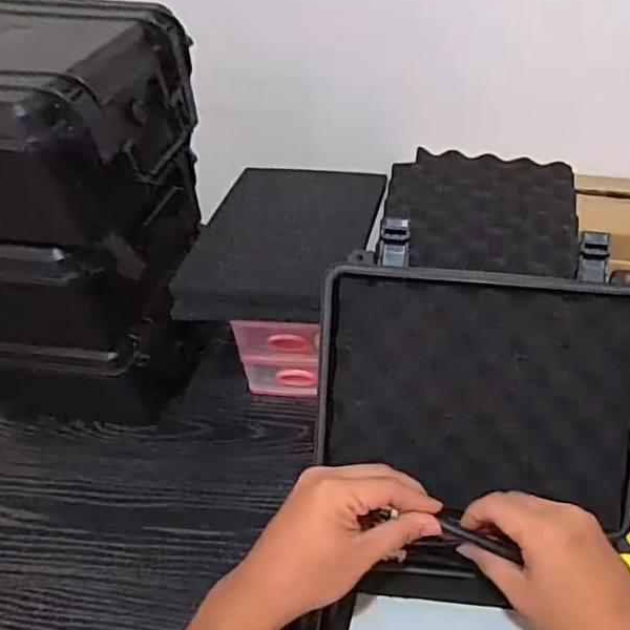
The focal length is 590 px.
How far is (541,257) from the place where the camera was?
583mm

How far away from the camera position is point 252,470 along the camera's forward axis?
2.323 feet

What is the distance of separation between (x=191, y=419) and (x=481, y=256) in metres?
0.401

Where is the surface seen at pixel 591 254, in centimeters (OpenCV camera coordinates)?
(23.4, -5.0, 47.3)

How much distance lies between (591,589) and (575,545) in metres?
0.028

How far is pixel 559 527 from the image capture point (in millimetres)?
351

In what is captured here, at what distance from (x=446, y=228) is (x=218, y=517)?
41.2cm

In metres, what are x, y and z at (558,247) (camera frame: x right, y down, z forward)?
(0.254, -0.069, 0.591)

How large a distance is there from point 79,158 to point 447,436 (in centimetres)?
38.3

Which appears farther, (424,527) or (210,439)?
(210,439)

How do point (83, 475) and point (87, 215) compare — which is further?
point (83, 475)

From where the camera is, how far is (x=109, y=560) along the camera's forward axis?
25.03 inches

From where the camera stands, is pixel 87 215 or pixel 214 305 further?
pixel 214 305

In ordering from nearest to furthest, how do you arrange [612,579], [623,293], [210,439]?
[612,579], [623,293], [210,439]

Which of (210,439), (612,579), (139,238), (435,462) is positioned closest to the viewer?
(612,579)

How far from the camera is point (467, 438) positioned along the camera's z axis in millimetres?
488

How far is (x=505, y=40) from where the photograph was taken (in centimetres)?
124.9

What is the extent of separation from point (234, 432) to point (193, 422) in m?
0.051

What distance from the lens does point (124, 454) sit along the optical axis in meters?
0.738

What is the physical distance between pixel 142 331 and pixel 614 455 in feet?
1.713

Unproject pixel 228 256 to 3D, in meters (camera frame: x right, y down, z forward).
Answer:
(-0.088, -0.059, 0.707)

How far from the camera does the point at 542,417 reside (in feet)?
1.551

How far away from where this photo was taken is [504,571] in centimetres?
38.0
